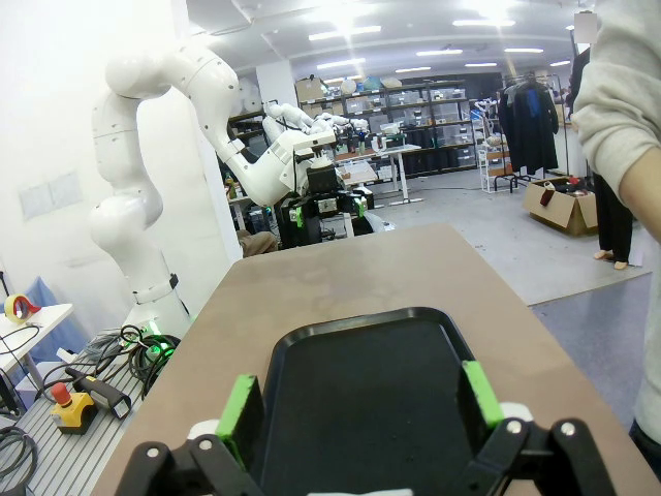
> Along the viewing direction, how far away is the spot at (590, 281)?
Looks like 205.1 cm.
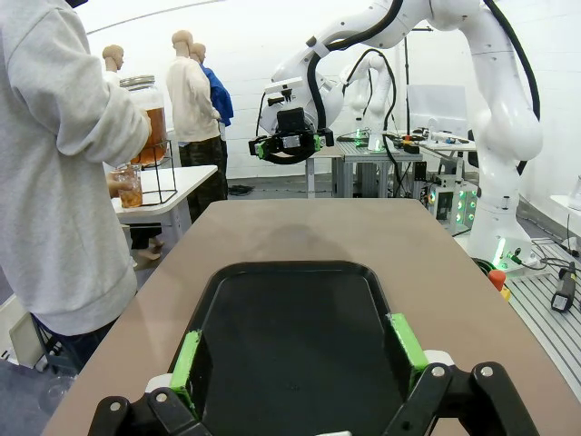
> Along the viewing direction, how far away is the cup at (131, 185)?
Looks like 86.0 cm.
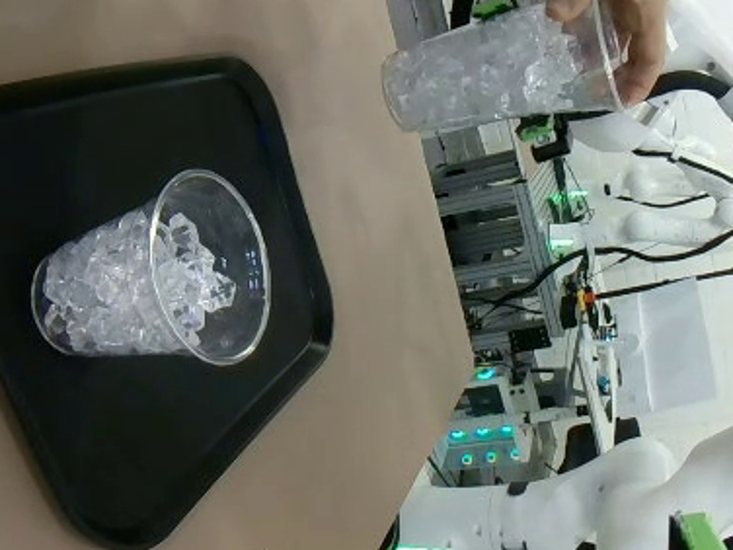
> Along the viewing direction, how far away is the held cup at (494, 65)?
Looks like 42.0 cm.
